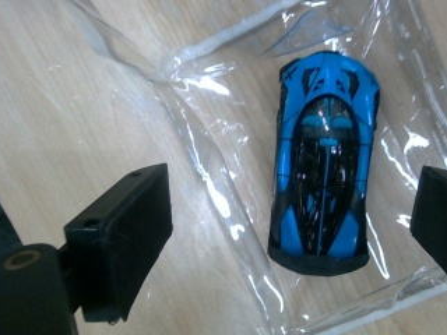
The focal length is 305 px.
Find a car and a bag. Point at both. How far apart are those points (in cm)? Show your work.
Car: at (324, 161), depth ≈ 19.8 cm
Bag: at (245, 126), depth ≈ 22.9 cm
Difference across the image ≈ 6.0 cm
Depth difference = 22.9 − 19.8 = 3.1 cm
Straight-line distance = √(difference across the image² + depth difference²) = √(6.0² + 3.1²) = 6.8 cm
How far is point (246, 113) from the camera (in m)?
0.228
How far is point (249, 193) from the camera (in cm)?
23.4
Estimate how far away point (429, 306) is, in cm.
23.9
